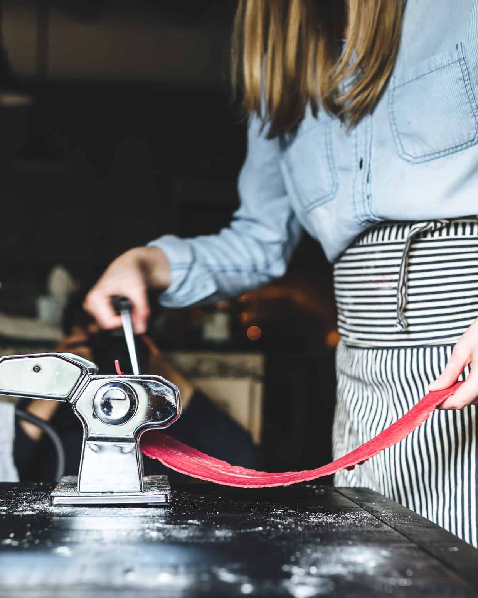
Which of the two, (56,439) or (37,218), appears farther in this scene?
(37,218)

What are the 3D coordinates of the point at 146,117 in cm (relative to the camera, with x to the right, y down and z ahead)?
(-72, -142, 486)

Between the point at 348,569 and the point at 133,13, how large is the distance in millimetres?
3774

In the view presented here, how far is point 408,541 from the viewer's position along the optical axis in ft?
1.62

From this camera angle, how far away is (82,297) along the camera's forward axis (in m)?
2.41

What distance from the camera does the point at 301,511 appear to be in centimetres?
59

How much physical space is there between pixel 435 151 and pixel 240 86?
1.45 ft

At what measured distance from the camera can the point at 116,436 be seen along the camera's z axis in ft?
2.00

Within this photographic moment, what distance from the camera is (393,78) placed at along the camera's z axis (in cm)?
80

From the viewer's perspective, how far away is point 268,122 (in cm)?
95

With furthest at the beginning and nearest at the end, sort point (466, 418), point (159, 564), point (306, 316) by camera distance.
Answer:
1. point (306, 316)
2. point (466, 418)
3. point (159, 564)

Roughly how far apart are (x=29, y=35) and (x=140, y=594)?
14.0 ft

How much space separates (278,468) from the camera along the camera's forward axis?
11.4 feet

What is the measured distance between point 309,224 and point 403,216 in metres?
0.23

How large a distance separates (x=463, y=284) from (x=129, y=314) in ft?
1.34

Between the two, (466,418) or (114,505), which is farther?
(466,418)

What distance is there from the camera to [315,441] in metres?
3.80

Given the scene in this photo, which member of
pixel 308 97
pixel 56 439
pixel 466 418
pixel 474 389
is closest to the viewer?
pixel 474 389

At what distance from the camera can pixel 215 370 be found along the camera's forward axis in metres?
3.15

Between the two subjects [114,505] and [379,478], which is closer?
[114,505]

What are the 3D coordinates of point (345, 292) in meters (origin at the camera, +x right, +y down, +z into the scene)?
(0.16, -0.01, 0.92)

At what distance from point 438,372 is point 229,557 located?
0.40 metres

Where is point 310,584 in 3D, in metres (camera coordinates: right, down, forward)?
(0.05, 0.18, 0.40)
